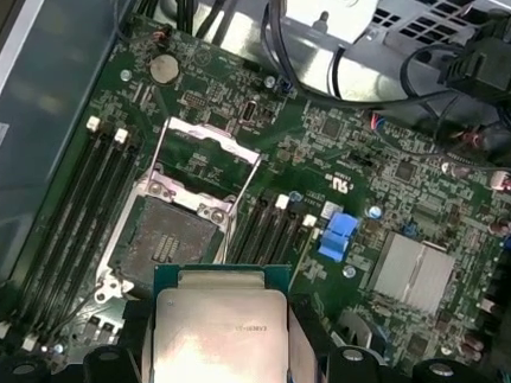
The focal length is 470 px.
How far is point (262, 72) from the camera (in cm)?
33.1
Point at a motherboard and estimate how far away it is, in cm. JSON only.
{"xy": [383, 231], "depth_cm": 32.1}
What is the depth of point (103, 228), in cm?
32.2
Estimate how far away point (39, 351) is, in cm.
30.4
